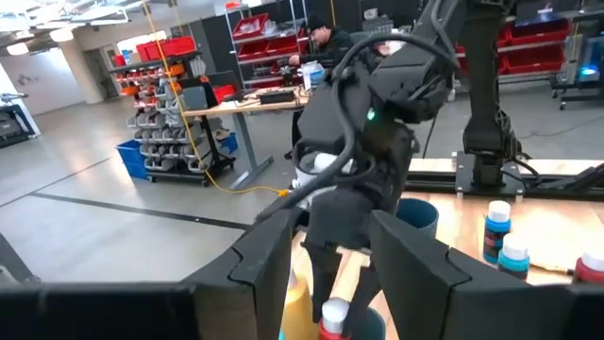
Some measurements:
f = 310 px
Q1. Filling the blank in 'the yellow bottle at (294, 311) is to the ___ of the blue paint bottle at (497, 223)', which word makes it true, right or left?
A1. left

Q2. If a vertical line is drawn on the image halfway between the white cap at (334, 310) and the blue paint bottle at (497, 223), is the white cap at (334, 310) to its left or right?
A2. left

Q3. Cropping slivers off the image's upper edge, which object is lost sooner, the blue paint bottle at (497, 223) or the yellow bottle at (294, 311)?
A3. the blue paint bottle

